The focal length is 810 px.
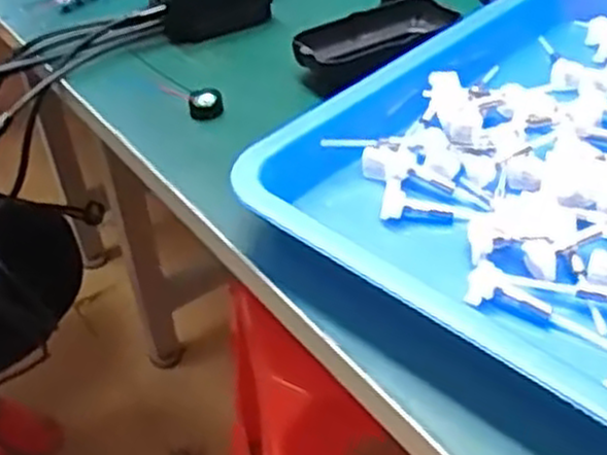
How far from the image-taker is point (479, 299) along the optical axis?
0.359 m

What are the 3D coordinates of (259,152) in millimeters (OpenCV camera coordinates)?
(-23, -38, 411)

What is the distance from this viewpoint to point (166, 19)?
587mm

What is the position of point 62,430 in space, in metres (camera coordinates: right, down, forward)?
(-0.381, 0.321, 1.290)

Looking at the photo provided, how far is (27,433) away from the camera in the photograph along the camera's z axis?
49.13 inches

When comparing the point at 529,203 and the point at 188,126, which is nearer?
the point at 529,203

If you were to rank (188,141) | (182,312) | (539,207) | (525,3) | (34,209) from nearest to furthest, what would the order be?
(539,207)
(188,141)
(525,3)
(34,209)
(182,312)

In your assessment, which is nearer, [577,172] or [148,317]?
[577,172]

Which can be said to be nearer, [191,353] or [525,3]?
[525,3]

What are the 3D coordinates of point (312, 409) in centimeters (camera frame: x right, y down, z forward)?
(0.7, 15.0, 68.0)

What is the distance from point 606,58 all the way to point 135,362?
1.012 meters

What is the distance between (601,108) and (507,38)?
10.6 cm

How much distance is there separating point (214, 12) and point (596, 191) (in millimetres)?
302

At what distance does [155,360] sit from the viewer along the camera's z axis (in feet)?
4.357

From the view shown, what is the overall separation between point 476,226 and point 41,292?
0.690m

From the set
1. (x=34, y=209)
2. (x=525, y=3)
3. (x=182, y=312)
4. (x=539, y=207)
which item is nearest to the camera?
(x=539, y=207)

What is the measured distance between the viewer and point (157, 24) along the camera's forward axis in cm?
59.8

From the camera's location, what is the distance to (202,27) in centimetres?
57.1

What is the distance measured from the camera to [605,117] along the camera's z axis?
1.450 feet

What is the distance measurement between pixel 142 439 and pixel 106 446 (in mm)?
62

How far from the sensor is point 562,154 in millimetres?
419

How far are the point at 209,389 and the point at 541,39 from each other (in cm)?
86.2

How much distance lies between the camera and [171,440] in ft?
4.053
